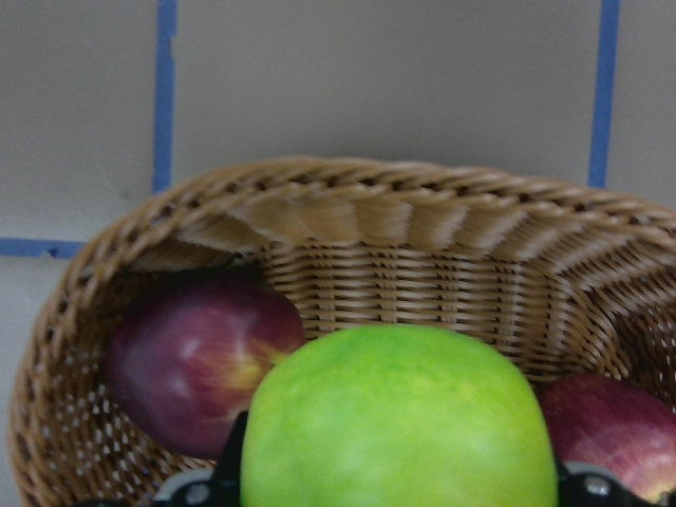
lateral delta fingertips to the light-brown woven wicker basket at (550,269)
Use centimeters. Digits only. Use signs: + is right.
9.7
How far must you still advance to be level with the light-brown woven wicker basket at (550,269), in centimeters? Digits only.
10.1
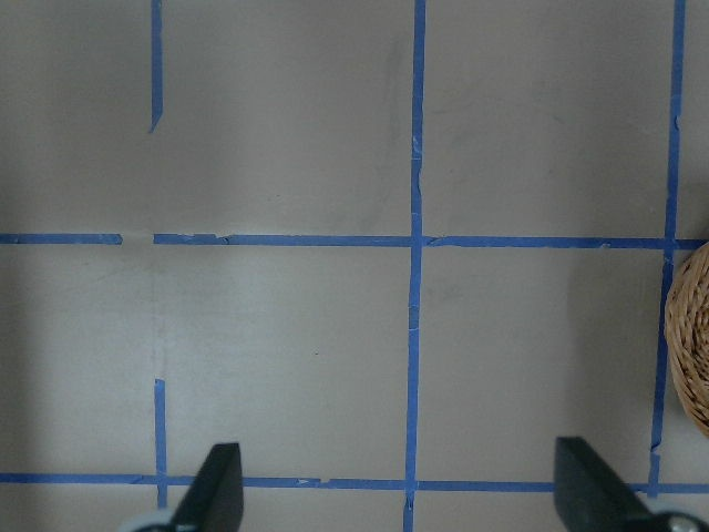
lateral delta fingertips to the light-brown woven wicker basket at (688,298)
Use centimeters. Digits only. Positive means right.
25.3
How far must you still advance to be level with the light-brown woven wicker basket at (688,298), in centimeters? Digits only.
25.5
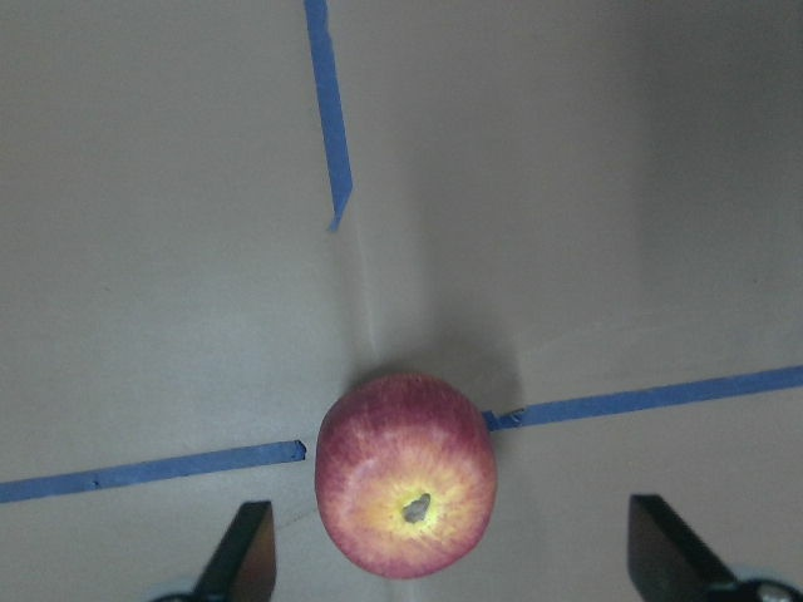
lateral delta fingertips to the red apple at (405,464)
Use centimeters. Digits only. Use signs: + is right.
-1.1
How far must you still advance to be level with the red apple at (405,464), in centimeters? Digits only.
5.0
